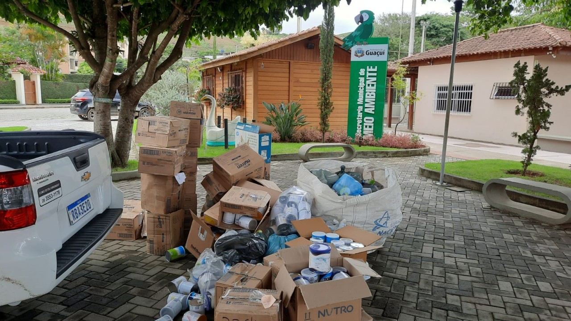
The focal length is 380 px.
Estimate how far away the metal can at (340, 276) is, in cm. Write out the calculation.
Endpoints: (331, 279), (350, 276)
True span ~ 13.4 cm
Span in pixels = sqrt((350 - 331)**2 + (279 - 276)**2) = 19 px
Distance = focal length * true span / span in pixels = 380 * 13.4 / 19 = 268.0 cm
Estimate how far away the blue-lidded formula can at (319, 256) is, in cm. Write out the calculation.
Endpoints: (319, 243), (319, 274)
True span ~ 22.7 cm
Span in pixels = 274 - 243 = 31 px
Distance = focal length * true span / span in pixels = 380 * 22.7 / 31 = 278.3 cm
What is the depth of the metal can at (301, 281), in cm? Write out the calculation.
Endpoints: (294, 281), (308, 280)
True span ~ 10.1 cm
Span in pixels = sqrt((308 - 294)**2 + (281 - 280)**2) = 14 px
Distance = focal length * true span / span in pixels = 380 * 10.1 / 14 = 274.1 cm
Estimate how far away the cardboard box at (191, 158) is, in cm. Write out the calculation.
Endpoints: (190, 146), (188, 172)
True span ~ 32.1 cm
Span in pixels = sqrt((190 - 188)**2 + (172 - 146)**2) = 26 px
Distance = focal length * true span / span in pixels = 380 * 32.1 / 26 = 469.2 cm
